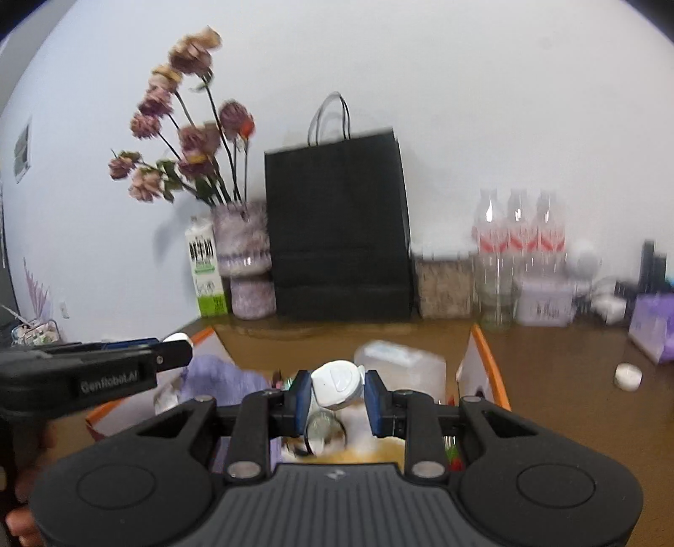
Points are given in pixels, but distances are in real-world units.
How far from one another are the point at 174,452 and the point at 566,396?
36.7 centimetres

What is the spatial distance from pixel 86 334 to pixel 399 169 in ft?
4.936

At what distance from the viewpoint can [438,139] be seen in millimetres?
527

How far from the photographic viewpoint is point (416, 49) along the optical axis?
466mm

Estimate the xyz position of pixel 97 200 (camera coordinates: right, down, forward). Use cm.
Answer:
(-88.4, -37.7, 85.0)

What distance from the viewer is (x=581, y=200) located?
0.469 meters

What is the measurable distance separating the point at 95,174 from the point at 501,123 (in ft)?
4.146

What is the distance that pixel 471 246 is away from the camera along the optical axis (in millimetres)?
495

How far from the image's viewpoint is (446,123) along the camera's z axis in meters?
0.510

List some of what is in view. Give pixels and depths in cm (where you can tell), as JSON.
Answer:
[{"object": "small white flip-top container", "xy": [337, 385]}, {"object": "clear plastic container", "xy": [400, 364]}, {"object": "lilac cloth", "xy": [219, 377], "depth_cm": 28.3}, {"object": "speckled brown box", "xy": [442, 288], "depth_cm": 51.5}, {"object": "small white cap", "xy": [628, 375]}]

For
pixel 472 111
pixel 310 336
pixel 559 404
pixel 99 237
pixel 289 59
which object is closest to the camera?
pixel 559 404

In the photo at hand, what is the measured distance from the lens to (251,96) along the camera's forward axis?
0.594 meters

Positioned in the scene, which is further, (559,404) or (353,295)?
(353,295)

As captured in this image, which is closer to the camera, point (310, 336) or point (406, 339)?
point (406, 339)

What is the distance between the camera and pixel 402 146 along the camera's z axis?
21.77 inches

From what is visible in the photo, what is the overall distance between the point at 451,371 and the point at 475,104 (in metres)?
0.507

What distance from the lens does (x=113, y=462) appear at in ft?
0.156

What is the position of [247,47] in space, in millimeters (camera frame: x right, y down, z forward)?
(-221, -624, 548)
